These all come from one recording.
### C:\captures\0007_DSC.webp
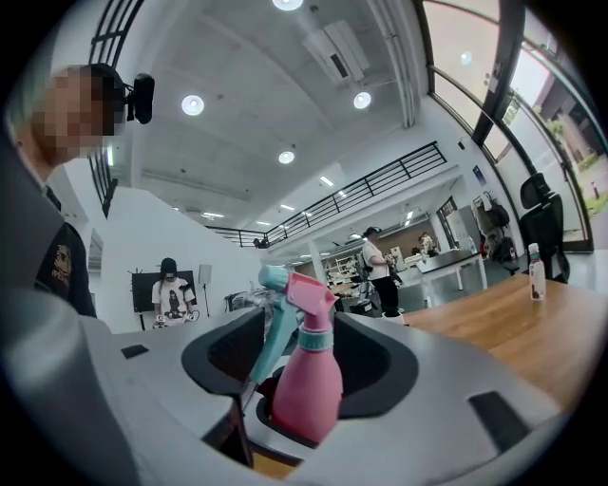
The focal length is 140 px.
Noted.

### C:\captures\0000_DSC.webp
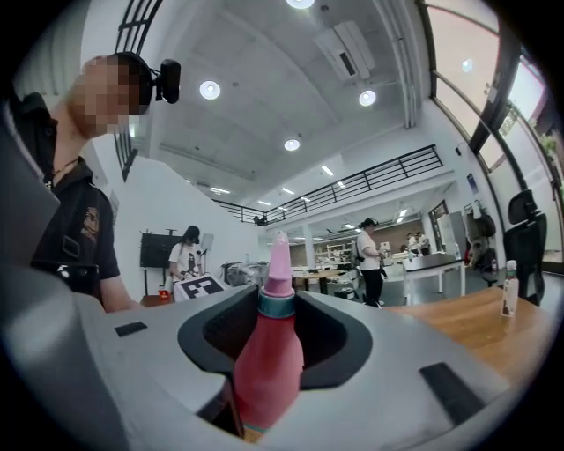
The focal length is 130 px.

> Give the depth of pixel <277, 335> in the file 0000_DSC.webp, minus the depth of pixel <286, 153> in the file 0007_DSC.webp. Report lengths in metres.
-3.73 m
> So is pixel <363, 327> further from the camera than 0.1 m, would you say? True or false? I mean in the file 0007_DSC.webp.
False
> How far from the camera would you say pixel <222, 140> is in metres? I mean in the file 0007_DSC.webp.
3.05 m
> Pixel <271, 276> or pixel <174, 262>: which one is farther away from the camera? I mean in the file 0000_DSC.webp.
Pixel <174, 262>
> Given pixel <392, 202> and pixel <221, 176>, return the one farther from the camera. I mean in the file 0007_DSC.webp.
Pixel <221, 176>
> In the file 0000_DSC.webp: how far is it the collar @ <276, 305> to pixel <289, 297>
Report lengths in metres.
0.01 m
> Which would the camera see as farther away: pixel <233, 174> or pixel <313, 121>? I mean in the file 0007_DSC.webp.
Pixel <233, 174>
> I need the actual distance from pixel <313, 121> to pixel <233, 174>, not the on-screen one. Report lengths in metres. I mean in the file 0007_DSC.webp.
2.84 m
